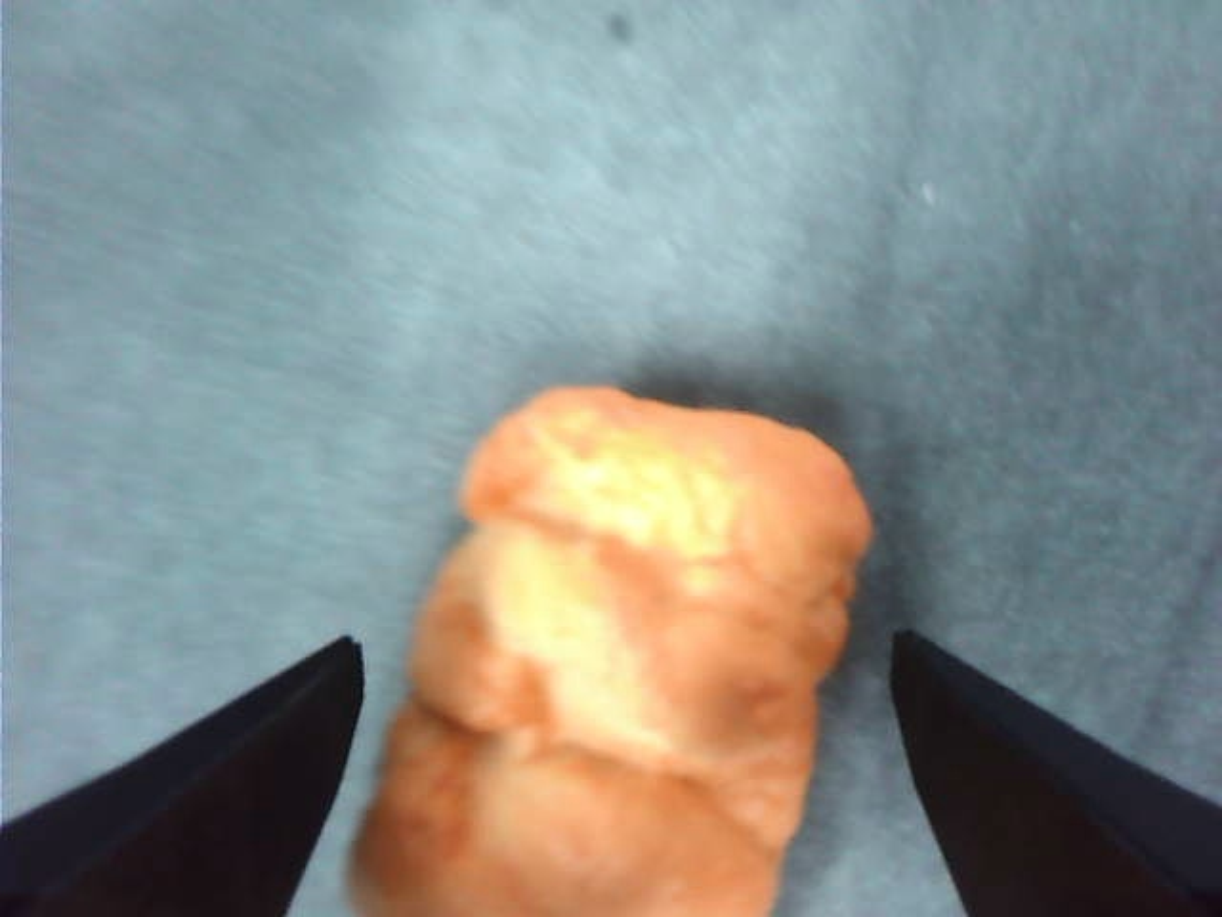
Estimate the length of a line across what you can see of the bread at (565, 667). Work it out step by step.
Actual span ~ 5.3 cm
Edges: (414, 629), (816, 730)
Span in the image = sqrt((816 - 414)**2 + (730 - 629)**2) = 414 px
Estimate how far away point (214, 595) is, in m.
0.148
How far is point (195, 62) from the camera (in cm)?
16.2
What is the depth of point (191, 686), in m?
0.146
